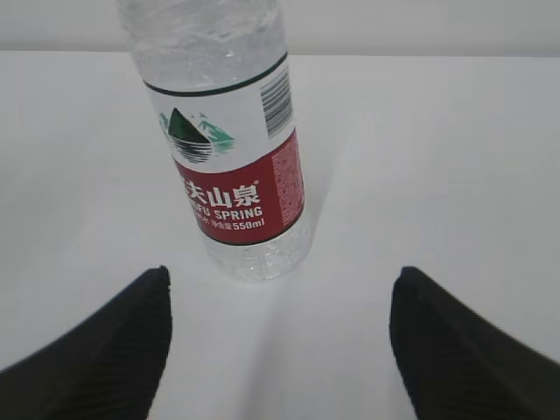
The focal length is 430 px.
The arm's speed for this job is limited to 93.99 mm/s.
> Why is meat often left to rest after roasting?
Resting lets the juices settle back into the meat, so less runs out when it is cut.
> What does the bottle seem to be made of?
It seems to be made of clear plastic.
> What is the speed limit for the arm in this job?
The arm's speed limit is 93.99 mm/s.
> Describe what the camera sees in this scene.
A clear bottle with a red and white label stands on a plain white surface, with its top cut off by the edge of the photo. Two dark, blurry gripper fingers reach in from the bottom corners. Nothing else is on the surface.
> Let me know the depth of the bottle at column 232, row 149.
7 inches
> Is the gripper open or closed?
It is open.
